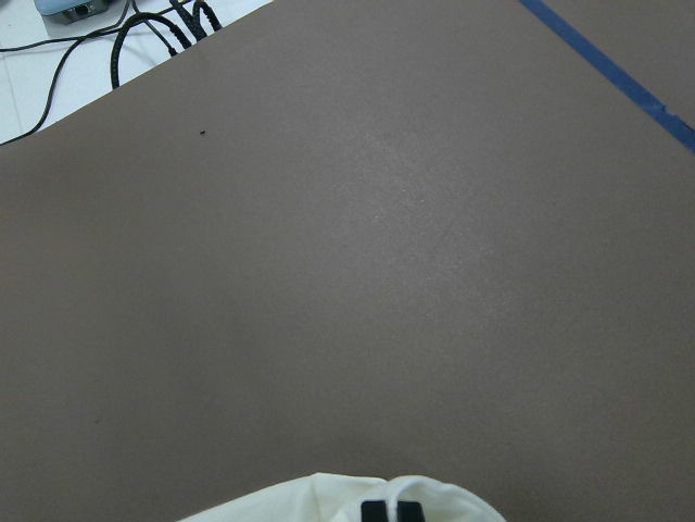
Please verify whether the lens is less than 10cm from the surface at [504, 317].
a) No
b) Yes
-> a) No
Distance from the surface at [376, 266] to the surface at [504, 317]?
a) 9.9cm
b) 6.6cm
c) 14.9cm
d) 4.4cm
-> b) 6.6cm
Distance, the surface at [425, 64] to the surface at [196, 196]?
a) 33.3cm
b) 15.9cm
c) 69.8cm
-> b) 15.9cm
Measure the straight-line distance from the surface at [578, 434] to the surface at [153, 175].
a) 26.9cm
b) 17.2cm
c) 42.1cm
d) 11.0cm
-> a) 26.9cm
